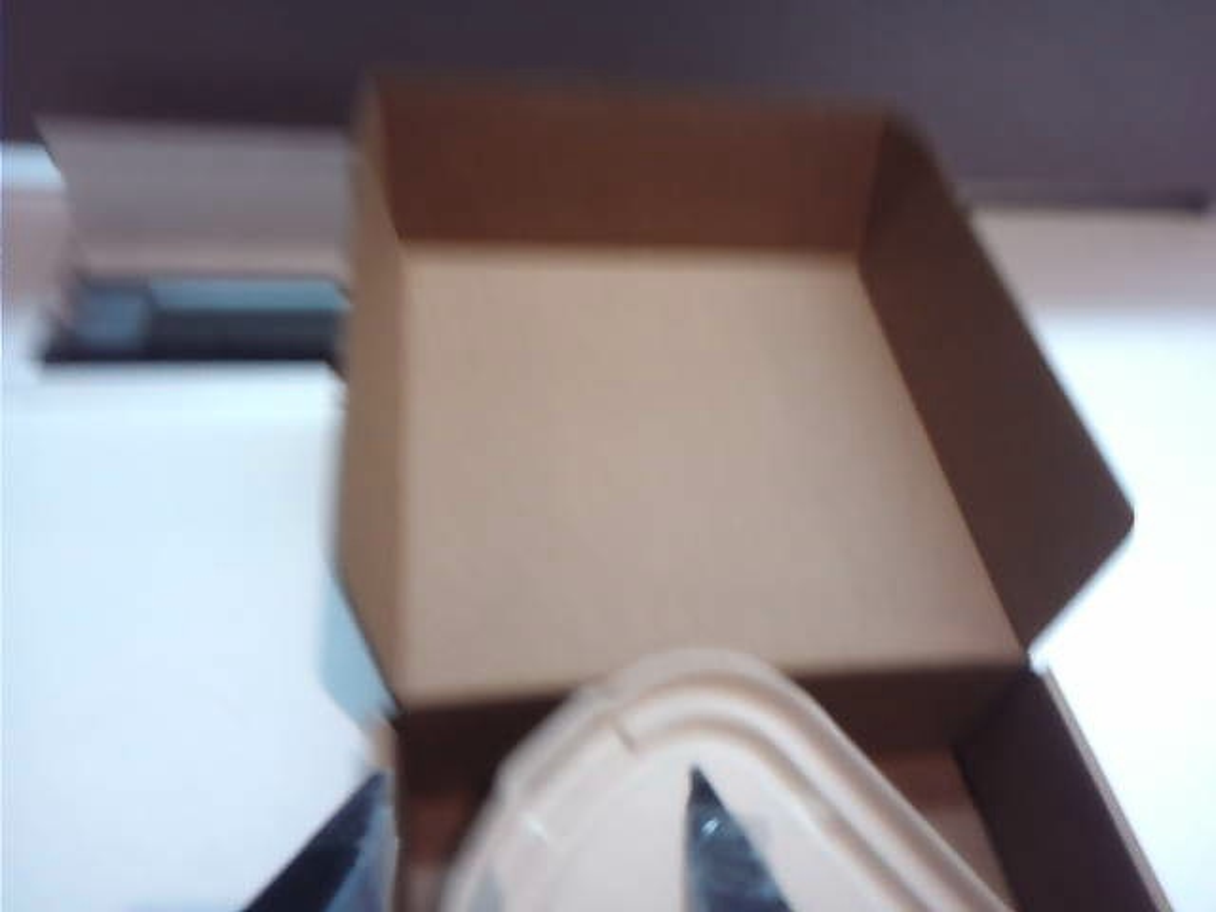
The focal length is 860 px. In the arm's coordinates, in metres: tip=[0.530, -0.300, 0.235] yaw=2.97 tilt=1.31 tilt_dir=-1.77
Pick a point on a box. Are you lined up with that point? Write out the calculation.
Box: at (698, 379)
Where the gripper would land if lowered straight down: below the image
Offset right in the image ≈ 0.048 m
Offset up in the image ≈ 0.218 m
Image right, in the arm's axes = (cos(yaw), sin(yaw)) = (cos(2.97), sin(2.97)) = (-0.985, 0.171)
Image up, in the arm's axes = (-sin(yaw), cos(yaw)) = (-0.171, -0.985)
Move = offset right × image right + offset up × image up = 0.048 × (-0.985, 0.171) + 0.218 × (-0.171, -0.985) = (-0.085, -0.207) m
Goal = tip + move = (0.530, -0.300) + (-0.085, -0.207) = (0.445, -0.507) m
Length of the move = √((-0.085)² + (-0.207)²) = 0.224 m
Lined up (within 0.02 m)? 0.224 ≥ 0.02, so no
